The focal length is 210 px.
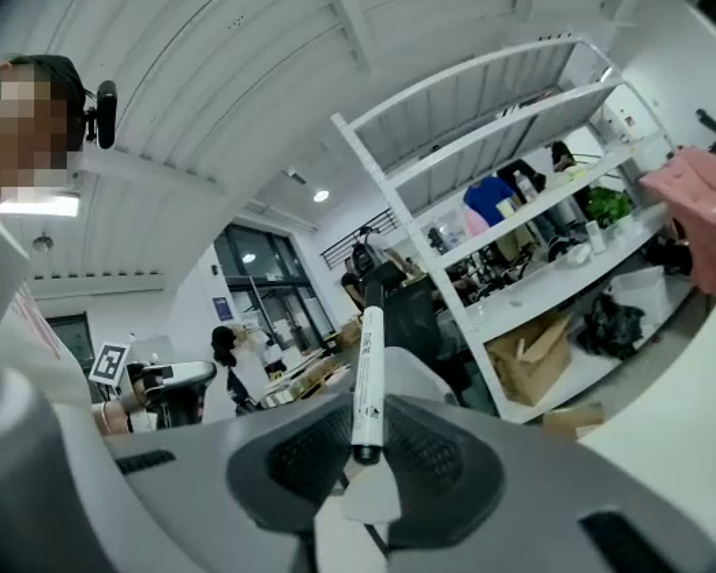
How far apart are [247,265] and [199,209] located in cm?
320.2

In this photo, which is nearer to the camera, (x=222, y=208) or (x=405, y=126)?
(x=405, y=126)

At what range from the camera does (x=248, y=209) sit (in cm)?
524.3

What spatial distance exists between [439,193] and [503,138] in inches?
20.29

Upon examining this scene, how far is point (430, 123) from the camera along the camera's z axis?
3.635 ft

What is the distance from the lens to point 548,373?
26.86 inches

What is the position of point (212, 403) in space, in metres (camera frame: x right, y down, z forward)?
(-1.988, 1.551, 2.227)

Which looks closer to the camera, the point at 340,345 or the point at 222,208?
the point at 222,208

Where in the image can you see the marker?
[368,366]

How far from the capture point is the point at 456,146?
0.75 m

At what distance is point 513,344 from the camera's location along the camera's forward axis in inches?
33.78

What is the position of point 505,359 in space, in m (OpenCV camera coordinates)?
(0.661, 0.327, 0.767)

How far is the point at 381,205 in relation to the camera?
6892mm

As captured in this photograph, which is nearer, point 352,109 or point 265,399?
point 352,109

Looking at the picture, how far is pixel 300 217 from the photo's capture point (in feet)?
23.34

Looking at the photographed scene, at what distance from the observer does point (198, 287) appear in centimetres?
304.7

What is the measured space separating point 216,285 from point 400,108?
387.5 cm

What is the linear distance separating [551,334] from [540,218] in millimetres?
2380
